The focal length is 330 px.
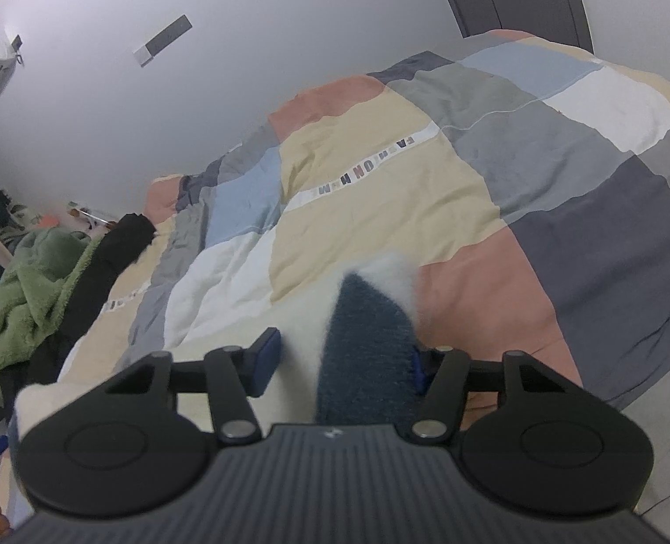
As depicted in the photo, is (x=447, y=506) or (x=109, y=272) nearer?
(x=447, y=506)

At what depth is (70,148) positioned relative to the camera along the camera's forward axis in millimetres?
1387

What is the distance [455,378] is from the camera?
7.9cm

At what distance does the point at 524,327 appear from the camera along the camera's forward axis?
17.7cm

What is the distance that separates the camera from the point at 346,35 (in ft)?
4.16

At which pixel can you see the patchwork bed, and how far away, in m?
(497, 214), 0.243 m

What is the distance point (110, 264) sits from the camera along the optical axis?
2.004 ft

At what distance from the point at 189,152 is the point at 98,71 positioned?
2.550ft

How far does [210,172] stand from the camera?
2.292ft

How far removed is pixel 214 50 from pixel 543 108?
1.54 meters

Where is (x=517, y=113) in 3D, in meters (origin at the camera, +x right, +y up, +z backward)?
(0.222, 0.190, -0.315)

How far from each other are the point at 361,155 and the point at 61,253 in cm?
83.0

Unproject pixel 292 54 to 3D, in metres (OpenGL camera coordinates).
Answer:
(-0.207, 1.051, -1.311)

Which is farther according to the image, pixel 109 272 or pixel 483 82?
pixel 109 272

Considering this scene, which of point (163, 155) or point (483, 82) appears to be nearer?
point (483, 82)

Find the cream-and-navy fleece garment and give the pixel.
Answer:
(365,328)

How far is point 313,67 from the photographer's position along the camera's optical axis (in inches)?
53.85

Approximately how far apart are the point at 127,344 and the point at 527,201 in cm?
54.1

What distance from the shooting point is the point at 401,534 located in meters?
0.03
